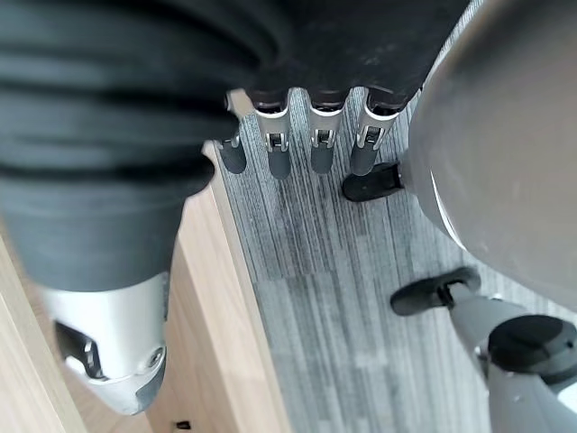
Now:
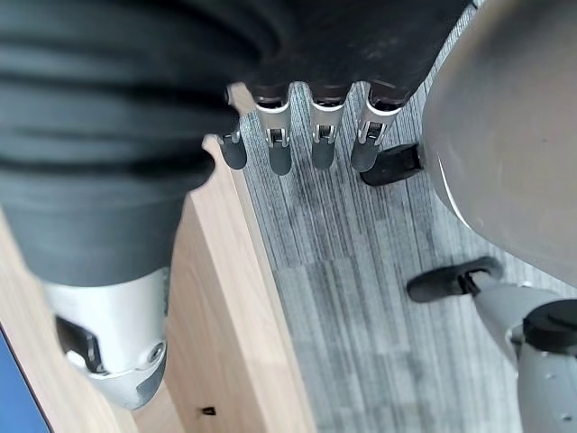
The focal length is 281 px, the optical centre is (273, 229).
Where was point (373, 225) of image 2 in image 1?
[354, 240]
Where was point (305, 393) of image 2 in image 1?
[283, 406]
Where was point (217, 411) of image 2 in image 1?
[192, 425]
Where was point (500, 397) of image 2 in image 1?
[473, 410]
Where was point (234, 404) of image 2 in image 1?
[211, 419]
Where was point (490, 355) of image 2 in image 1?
[464, 369]
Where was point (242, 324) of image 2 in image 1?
[220, 338]
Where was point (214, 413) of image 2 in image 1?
[188, 427]
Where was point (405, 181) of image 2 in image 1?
[385, 199]
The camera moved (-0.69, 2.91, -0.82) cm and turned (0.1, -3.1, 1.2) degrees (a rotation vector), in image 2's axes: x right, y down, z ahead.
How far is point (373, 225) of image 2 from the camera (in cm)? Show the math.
In image 1: (354, 240)
Lens distortion: small
Corrected for the turn = (354, 240) rotated by (-0.1, 3.1, -1.2) degrees = (371, 239)
Parallax in y = 239 - 225 = 14 px
Pixels from centre = 239 - 229 = 10 px
Depth = (focal length * move down - pixels from centre * move ahead) / parallax = (281 * 2.91 - 10 * (-0.82)) / 14 = (817.71 - (-8.2)) / 14 = 825.91 / 14 = 59.0 cm
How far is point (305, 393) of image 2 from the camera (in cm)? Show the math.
In image 1: (283, 406)
Lens distortion: small
Corrected for the turn = (283, 406) rotated by (-0.1, 3.1, -1.2) degrees = (302, 407)
Parallax in y = 407 - 393 = 14 px
Pixels from centre = 407 - 229 = 178 px
Depth = (focal length * move down - pixels from centre * move ahead) / parallax = (281 * 2.91 - 178 * (-0.82)) / 14 = (817.71 - (-145.96)) / 14 = 963.67 / 14 = 68.8 cm
